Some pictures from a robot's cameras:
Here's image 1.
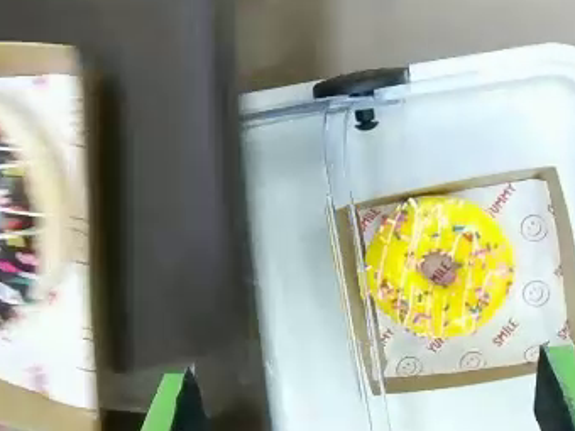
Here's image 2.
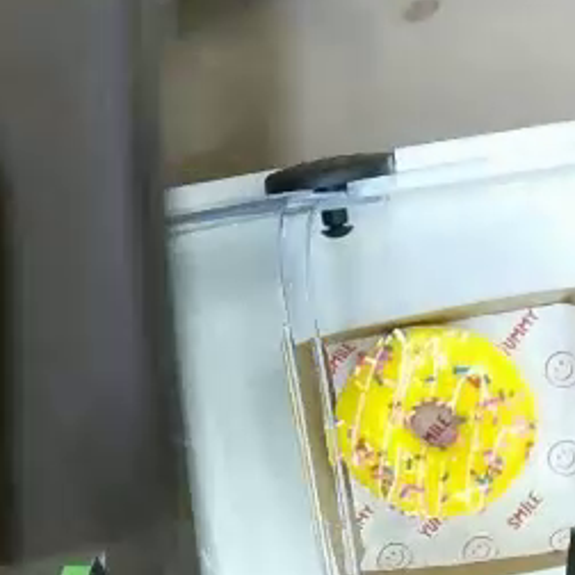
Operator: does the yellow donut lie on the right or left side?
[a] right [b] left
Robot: a
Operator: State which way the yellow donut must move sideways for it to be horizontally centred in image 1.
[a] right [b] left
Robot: b
